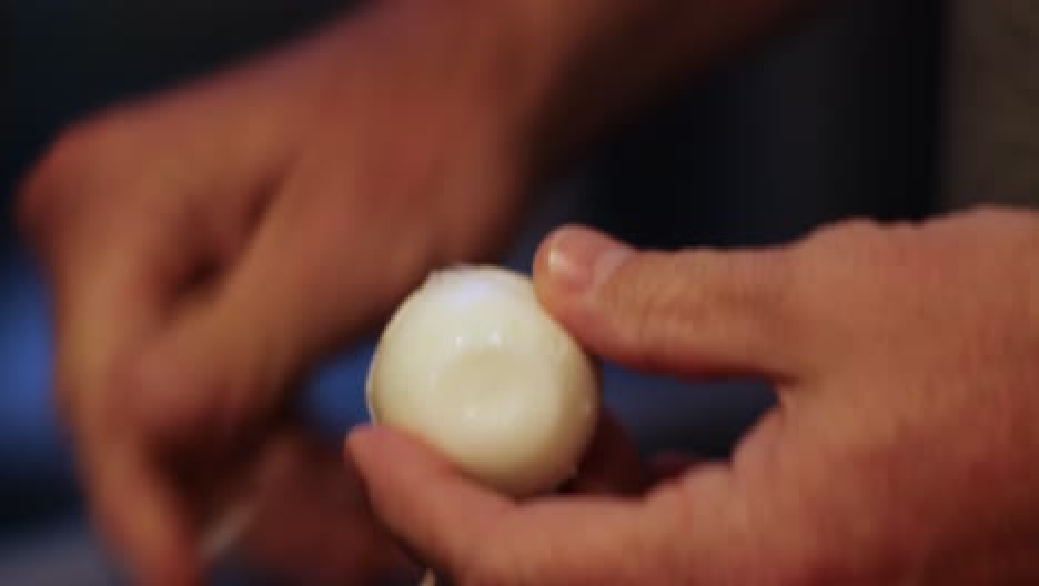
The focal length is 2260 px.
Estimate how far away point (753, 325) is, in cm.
39.4
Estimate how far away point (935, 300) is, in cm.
39.0
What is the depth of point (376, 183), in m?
0.49
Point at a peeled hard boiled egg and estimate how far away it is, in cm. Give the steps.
Position in the image: (487, 380)
Edges: (402, 305), (578, 460)
Apparent size = sqrt((578 - 402)**2 + (460 - 305)**2) = 235 px
Real size ~ 4.2 cm
Distance = focal length * real size / apparent size = 2260 * 4.2 / 235 = 40.4 cm
